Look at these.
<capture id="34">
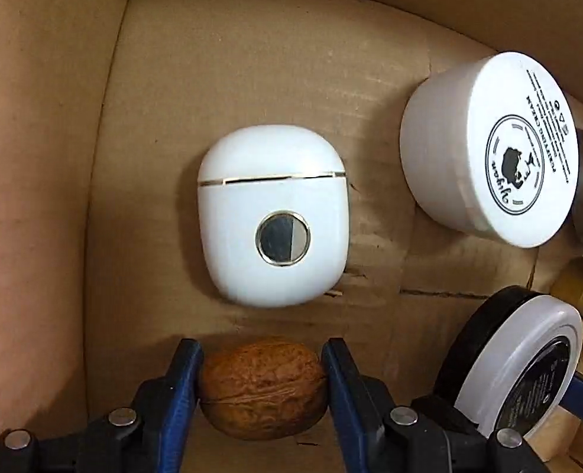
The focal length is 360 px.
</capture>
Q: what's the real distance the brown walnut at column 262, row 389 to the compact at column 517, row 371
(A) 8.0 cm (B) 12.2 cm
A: A
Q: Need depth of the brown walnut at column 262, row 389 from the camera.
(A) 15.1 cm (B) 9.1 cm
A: B
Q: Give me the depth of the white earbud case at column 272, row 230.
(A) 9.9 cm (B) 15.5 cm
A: A
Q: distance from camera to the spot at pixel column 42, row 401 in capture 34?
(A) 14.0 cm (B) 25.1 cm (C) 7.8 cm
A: C
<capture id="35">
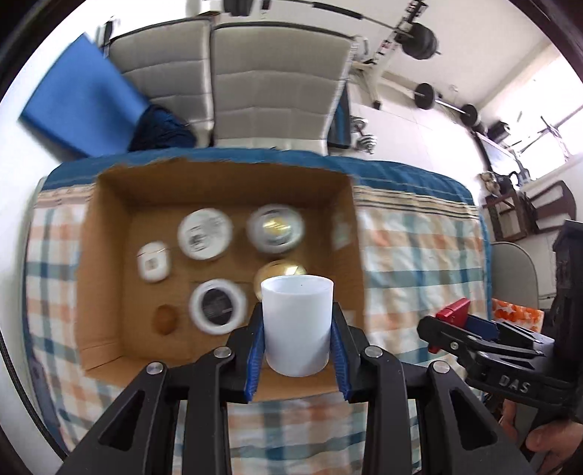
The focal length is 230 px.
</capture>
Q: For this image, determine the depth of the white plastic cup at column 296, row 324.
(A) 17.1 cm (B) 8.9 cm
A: B
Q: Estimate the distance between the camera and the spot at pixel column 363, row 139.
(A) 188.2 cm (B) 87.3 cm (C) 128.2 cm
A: C
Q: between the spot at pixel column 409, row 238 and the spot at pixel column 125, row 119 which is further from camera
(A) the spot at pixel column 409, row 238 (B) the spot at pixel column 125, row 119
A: B
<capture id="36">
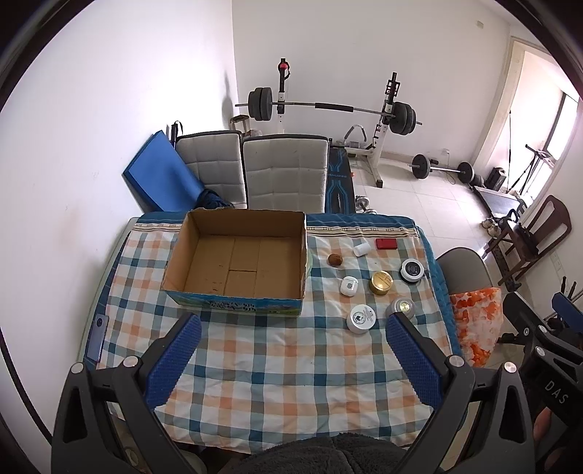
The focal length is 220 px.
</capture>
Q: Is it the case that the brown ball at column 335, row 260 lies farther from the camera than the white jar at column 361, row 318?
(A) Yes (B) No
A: A
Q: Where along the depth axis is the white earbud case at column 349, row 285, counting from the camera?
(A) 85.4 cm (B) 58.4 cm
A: B
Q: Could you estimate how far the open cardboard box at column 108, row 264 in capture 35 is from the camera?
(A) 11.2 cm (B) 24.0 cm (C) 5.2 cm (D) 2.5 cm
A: B
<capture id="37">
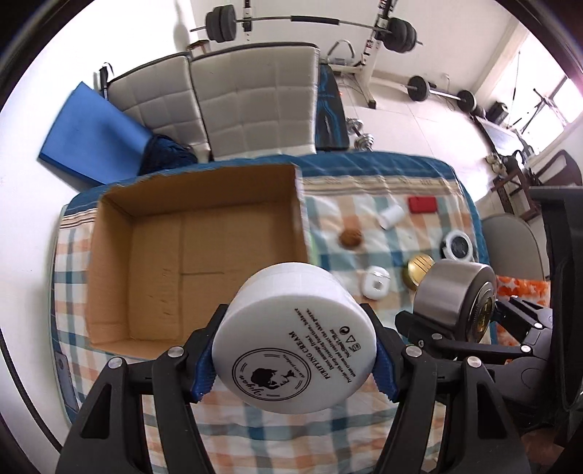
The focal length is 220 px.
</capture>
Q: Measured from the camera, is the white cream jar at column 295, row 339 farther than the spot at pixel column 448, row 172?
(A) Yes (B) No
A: B
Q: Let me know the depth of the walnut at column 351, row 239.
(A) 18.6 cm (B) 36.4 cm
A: B
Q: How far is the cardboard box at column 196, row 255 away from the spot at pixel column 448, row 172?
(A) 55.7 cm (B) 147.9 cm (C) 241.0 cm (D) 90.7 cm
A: A
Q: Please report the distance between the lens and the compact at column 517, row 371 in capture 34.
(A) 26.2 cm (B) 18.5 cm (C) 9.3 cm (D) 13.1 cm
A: C
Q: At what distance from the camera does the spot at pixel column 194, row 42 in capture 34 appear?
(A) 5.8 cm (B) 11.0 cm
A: B
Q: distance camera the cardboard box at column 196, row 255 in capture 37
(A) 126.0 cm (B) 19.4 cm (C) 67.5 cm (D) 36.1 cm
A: D
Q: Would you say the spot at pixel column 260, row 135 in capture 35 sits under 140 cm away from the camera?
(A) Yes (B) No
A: A
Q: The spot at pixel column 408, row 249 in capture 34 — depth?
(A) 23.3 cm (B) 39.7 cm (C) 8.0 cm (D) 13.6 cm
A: D
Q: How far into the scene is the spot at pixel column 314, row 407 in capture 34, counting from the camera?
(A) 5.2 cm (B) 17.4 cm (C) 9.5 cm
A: C
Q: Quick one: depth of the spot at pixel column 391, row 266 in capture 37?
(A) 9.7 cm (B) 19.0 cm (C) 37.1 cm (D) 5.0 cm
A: C
